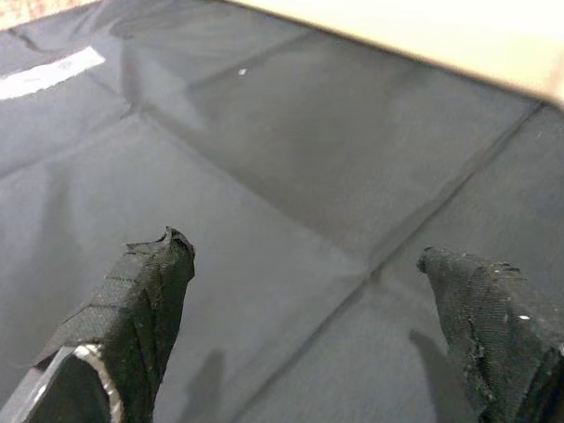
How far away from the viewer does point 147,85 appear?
337 millimetres

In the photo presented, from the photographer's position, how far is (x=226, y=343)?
0.174m

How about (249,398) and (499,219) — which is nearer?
(249,398)

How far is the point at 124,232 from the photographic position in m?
0.225

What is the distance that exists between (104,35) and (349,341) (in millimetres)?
422

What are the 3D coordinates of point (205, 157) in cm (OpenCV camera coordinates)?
(-5.3, -3.8, 26.5)

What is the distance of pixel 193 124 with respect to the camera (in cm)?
29.2

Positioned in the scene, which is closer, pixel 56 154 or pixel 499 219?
pixel 499 219

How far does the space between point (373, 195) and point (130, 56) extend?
29.7 centimetres

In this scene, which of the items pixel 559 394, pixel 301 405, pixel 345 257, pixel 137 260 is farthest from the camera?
pixel 345 257

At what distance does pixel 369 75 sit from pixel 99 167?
8.75 inches

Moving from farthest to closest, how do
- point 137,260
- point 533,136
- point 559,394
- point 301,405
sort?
point 533,136, point 301,405, point 137,260, point 559,394

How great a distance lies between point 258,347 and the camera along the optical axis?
171mm

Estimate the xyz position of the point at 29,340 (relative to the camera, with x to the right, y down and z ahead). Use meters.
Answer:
(-0.124, 0.063, 0.185)

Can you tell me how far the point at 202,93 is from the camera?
0.321 meters

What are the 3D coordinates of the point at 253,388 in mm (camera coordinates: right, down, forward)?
(-12, 75, 159)

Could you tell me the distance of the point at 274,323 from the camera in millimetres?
178

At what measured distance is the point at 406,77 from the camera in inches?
12.04

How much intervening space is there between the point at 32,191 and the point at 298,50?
251 mm

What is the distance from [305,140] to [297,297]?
12.3cm

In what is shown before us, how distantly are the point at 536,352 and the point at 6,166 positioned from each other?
1.080 feet

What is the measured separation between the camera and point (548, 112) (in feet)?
0.842

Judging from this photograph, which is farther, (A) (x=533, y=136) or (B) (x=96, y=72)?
(B) (x=96, y=72)
